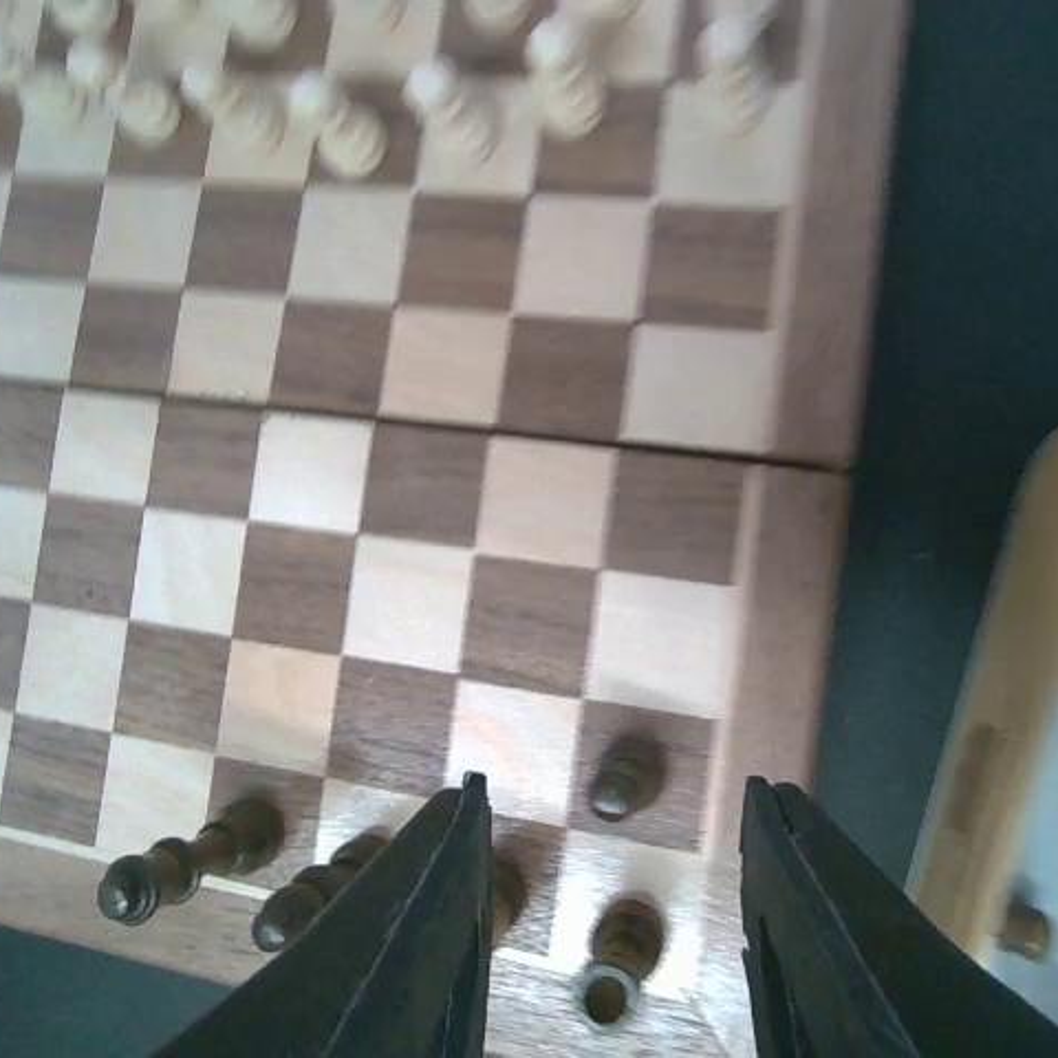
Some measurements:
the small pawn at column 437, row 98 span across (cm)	1.3
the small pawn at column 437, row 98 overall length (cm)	2.7
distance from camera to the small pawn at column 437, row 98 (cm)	19.0
